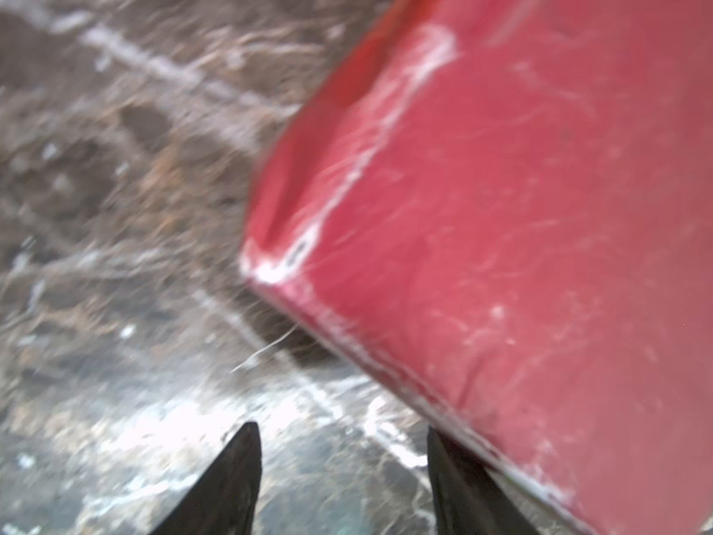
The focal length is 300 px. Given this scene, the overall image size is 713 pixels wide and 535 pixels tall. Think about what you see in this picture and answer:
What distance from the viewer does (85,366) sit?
107 mm

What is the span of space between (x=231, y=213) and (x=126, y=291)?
47mm

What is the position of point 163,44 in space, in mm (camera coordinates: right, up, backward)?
(-68, 73, -102)

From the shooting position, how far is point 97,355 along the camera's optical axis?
10.7 cm

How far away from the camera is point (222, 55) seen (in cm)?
10.7

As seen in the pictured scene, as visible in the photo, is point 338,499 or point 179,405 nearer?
point 179,405

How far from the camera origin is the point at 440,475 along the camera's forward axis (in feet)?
0.28

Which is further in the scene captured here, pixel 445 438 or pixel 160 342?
pixel 160 342

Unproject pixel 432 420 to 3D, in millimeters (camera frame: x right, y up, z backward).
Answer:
(15, -29, -62)

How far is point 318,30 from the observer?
11.4 centimetres

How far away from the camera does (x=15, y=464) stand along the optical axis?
0.343ft

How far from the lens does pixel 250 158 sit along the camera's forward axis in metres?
0.11

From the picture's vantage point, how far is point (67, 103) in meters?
0.10

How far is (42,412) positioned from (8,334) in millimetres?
29

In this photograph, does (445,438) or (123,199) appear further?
(123,199)

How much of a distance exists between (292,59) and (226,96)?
0.094 ft

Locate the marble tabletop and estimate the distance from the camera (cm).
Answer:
[176, 430], 11.8 cm

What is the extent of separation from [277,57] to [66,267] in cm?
10.5
